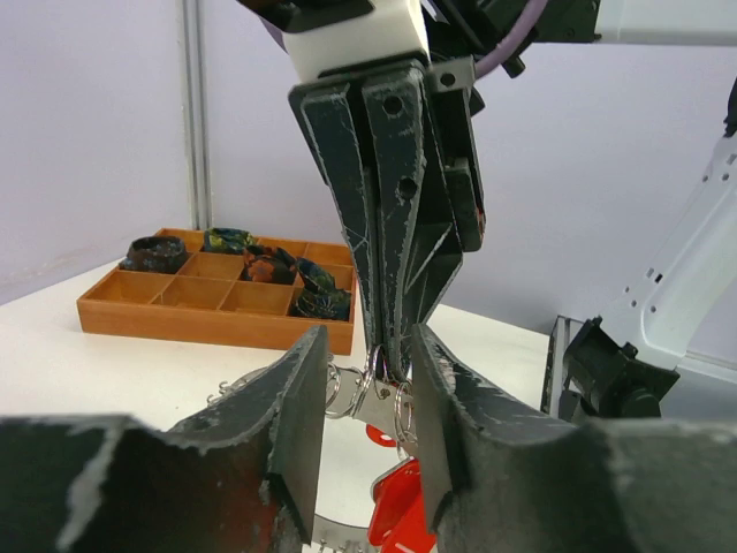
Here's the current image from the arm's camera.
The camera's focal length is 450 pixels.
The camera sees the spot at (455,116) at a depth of 19.7cm.
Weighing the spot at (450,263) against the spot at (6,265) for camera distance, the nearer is the spot at (450,263).
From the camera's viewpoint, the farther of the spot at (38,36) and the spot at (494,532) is the spot at (38,36).
